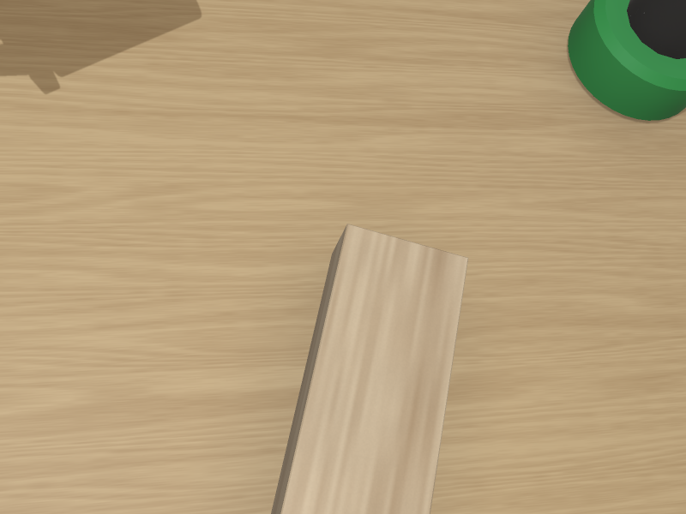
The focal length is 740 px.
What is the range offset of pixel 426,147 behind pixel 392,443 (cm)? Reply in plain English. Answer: Close to 9.1 cm.
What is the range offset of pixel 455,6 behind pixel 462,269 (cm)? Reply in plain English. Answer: Close to 9.6 cm.
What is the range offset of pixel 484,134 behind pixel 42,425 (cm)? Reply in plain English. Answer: Close to 9.0 cm.
